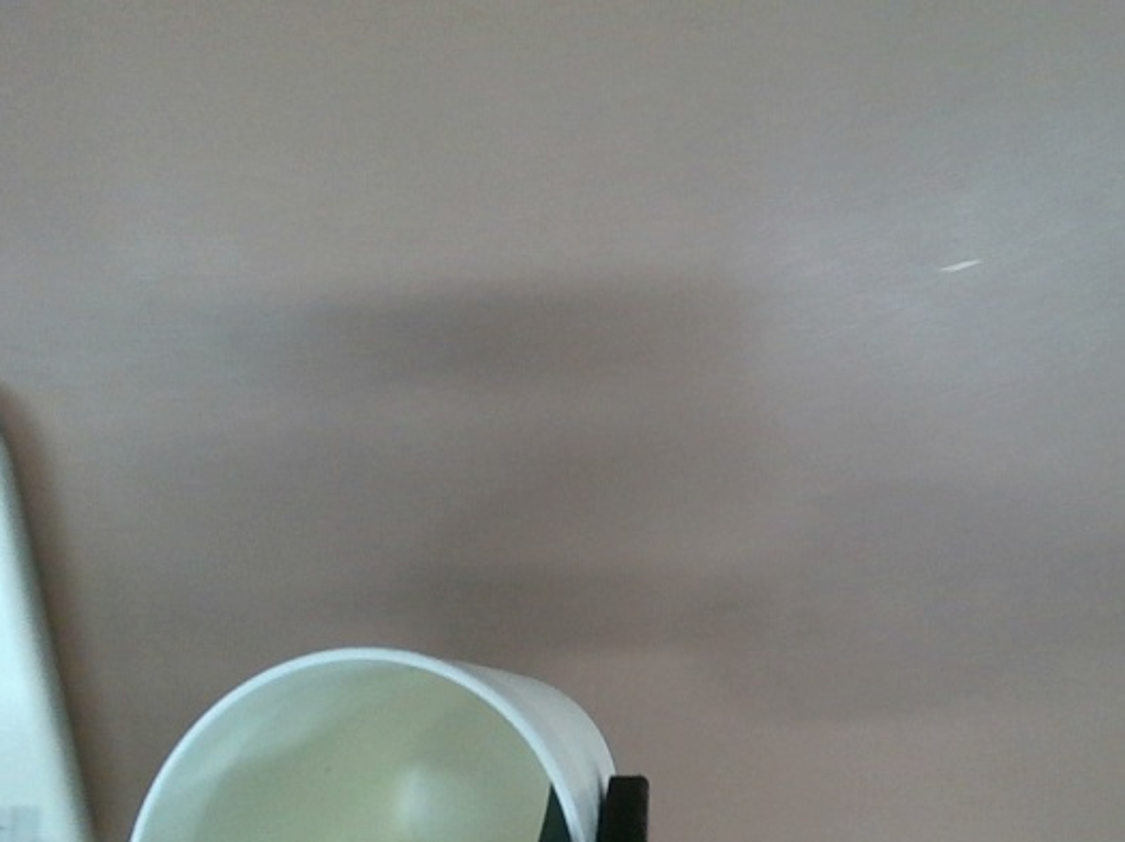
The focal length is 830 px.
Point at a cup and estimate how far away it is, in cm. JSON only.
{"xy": [356, 770], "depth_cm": 19.3}
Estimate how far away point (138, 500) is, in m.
0.30
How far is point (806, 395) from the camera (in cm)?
27.3
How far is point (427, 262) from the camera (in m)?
0.27
